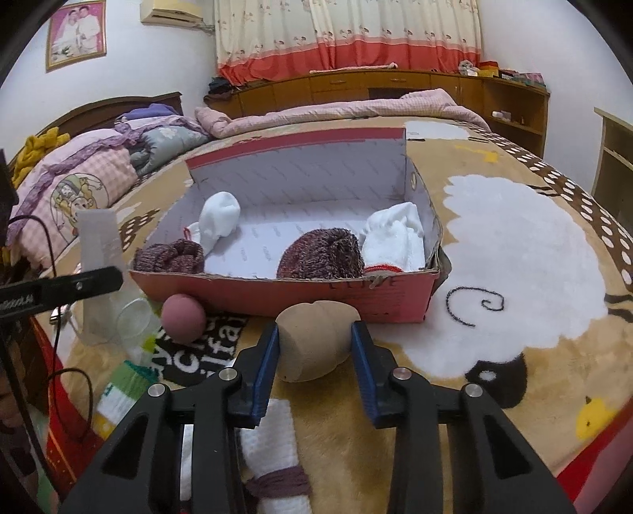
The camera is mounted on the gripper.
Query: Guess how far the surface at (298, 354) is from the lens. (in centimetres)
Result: The distance between the lens and the surface at (298, 354) is 10.5 cm.
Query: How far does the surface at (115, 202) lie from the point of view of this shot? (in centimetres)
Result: The surface at (115, 202) has a depth from the camera of 70.8 cm.
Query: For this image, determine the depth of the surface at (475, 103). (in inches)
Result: The z-distance from the camera to the surface at (475, 103) is 55.8 in.
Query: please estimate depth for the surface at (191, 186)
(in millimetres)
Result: Measured from the camera, the surface at (191, 186) is 288 mm away.
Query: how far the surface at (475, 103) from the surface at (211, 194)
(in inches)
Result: The actual distance between the surface at (475, 103) and the surface at (211, 194) is close to 90.2 in.
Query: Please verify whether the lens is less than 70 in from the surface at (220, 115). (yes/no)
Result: yes
